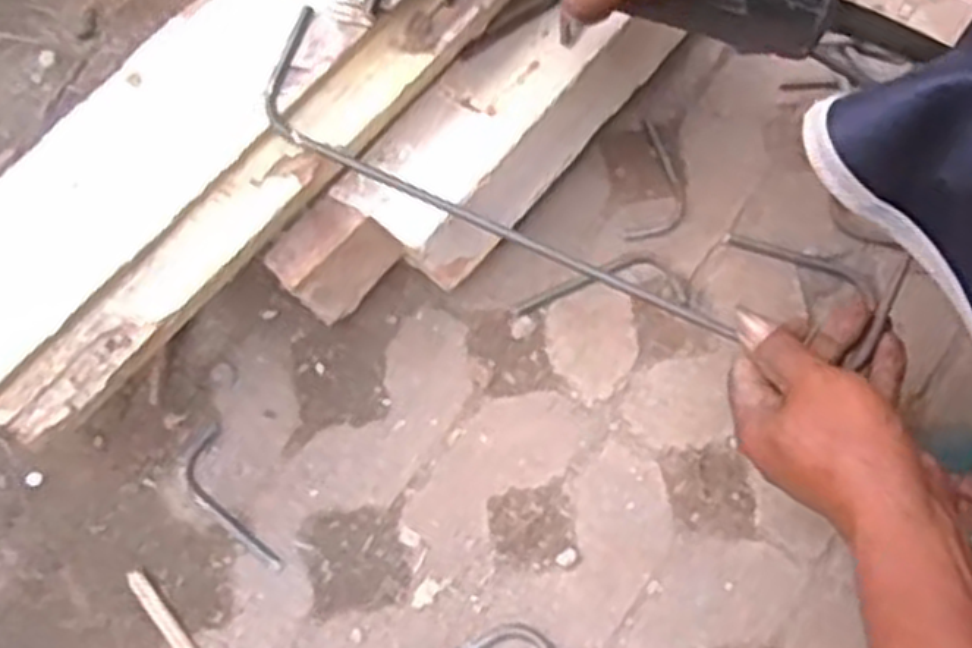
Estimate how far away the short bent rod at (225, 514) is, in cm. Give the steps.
Endpoints: (208, 426), (277, 570)
True span ≈ 9.6 cm
Span in pixels = √((277 - 208)² + (570 - 426)²) = 160 px
Focal length ≈ 1090 px
Distance from the camera = focal length · true span / span in pixels = 1090 · 9.6 / 160 = 65.4 cm
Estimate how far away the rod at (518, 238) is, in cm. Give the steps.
Endpoints: (271, 70), (887, 328)
True span ≈ 36.1 cm
Span in pixels = √((887 - 271)² + (328 - 70)²) = 668 px
Distance from the camera = focal length · true span / span in pixels = 1090 · 36.1 / 668 = 58.9 cm
